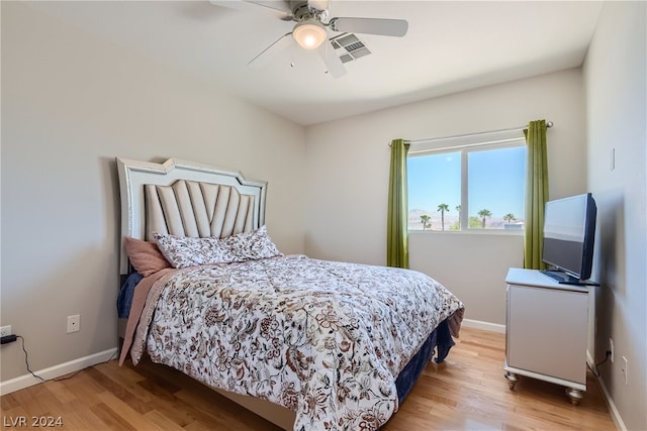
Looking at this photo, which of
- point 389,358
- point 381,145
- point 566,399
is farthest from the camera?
point 381,145

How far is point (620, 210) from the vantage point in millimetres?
1675

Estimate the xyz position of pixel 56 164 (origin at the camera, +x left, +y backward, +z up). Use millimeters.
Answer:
(1934, -2139, 373)

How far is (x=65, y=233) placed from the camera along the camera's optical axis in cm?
218

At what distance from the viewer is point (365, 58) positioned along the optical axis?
263cm

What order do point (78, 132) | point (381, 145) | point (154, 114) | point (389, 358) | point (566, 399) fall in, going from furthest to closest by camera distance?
1. point (381, 145)
2. point (154, 114)
3. point (78, 132)
4. point (566, 399)
5. point (389, 358)

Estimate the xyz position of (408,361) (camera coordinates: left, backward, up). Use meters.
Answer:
(-0.48, -1.65, -0.82)

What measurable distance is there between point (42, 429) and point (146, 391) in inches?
19.4

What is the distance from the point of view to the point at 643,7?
1.34 metres

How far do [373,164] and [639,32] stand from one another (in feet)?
8.60

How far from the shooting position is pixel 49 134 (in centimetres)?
211

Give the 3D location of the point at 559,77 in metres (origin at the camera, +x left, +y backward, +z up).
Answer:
(-2.26, -2.83, 1.32)

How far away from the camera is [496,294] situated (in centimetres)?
308

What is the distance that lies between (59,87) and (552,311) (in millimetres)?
3743

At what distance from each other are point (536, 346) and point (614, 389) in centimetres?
40

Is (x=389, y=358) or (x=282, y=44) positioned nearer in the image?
(x=389, y=358)

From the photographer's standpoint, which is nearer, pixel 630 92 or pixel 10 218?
pixel 630 92

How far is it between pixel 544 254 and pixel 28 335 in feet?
12.9

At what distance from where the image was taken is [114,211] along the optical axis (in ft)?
8.00

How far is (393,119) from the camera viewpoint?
374 centimetres

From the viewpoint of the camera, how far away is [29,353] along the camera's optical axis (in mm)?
2021

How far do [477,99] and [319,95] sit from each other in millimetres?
1737

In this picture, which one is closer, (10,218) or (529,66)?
(10,218)
